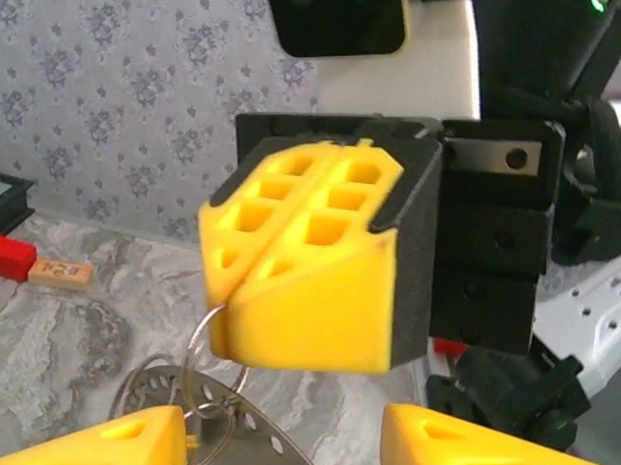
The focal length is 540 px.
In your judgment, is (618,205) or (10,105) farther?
(10,105)

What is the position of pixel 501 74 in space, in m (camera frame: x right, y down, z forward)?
(0.073, -0.061, 0.212)

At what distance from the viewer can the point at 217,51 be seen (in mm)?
624

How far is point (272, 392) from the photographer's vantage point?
501mm

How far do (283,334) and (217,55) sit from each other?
1.890ft

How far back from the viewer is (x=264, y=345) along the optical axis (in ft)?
0.356

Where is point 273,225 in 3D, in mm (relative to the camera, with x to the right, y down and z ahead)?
(-9, -2, 122)

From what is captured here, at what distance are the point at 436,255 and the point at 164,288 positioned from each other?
1.533 ft

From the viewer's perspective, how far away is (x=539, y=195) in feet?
0.518

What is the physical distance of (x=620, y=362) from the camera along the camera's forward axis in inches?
15.42

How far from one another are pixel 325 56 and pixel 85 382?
0.403 metres

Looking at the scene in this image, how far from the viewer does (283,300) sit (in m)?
0.107

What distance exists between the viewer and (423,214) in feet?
0.429

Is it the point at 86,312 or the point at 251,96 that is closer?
the point at 86,312

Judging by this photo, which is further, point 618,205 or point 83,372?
point 83,372

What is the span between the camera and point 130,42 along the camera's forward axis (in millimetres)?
624

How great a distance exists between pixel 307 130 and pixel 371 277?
0.243 feet

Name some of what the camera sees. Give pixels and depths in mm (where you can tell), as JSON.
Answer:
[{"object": "curved perforated metal strip", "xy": [288, 460]}, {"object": "silvery keyring", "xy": [197, 351]}, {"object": "small tan block", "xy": [60, 272], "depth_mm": 549}, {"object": "red rectangular block", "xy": [2, 255], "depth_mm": 528}]
